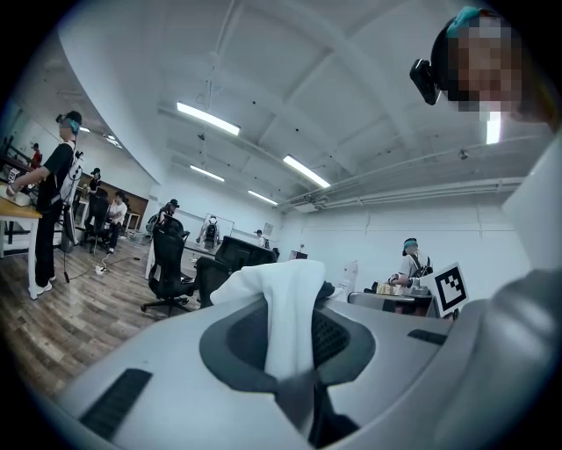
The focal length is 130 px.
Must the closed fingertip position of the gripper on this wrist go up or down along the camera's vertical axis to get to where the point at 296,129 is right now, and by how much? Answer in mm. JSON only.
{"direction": "up", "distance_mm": 2359}

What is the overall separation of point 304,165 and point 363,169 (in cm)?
202.2

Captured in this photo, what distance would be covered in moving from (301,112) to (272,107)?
638 millimetres

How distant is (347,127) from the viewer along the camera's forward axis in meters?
2.350

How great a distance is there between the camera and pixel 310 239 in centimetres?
499.3

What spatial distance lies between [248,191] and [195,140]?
272.9 cm

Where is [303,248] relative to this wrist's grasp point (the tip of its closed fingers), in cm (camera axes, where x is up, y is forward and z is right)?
(-86.3, 505.1, 83.6)

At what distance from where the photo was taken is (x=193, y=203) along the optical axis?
502.9cm

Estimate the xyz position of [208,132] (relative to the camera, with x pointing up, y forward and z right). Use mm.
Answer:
(2631, 3016, -2077)

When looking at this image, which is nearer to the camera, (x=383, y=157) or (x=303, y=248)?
(x=383, y=157)

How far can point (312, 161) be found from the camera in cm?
369.1

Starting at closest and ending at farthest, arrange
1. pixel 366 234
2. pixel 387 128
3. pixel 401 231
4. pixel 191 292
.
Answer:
pixel 191 292
pixel 387 128
pixel 401 231
pixel 366 234

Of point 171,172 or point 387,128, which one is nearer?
point 387,128

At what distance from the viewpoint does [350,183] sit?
3.634 m

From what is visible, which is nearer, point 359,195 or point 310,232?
point 359,195

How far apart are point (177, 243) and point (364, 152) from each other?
406.3 centimetres

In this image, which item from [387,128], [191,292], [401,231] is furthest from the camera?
[401,231]

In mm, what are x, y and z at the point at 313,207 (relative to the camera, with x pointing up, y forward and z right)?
(648, 4849, 1156)

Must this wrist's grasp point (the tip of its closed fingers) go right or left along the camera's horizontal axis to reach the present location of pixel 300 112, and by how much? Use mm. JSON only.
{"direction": "right", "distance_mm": 389}

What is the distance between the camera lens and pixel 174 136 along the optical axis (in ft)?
11.056

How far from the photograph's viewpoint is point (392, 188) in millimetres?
2887

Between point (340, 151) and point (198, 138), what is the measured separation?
4.381 meters

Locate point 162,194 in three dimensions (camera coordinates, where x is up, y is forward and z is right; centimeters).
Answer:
(126.1, 429.9, -494.9)

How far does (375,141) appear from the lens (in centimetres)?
238.6

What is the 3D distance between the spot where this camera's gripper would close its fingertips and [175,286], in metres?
1.671

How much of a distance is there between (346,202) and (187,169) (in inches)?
245.23

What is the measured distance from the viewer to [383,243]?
9.209ft
